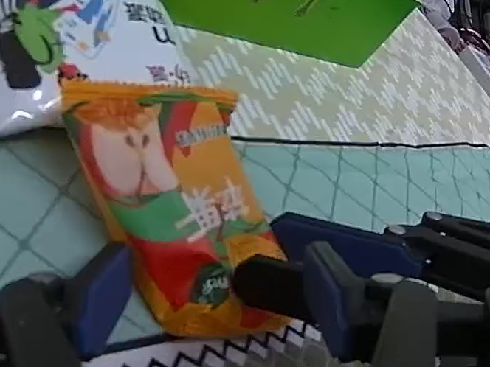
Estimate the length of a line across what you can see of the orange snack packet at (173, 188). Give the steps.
Real size ≈ 8.3 cm
Endpoints: (143, 85), (217, 336)
Size in the image = √((217 - 143)² + (336 - 85)²) = 262 px
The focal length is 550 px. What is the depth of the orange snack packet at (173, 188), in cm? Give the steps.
Distance from the camera = focal length · real size / size in the image = 550 · 8.3 / 262 = 17.4 cm
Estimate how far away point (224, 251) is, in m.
0.172
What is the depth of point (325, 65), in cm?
36.5
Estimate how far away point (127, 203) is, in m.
0.158
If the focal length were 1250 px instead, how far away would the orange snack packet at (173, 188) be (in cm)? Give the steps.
Distance from the camera = focal length · real size / size in the image = 1250 · 8.3 / 262 = 39.6 cm
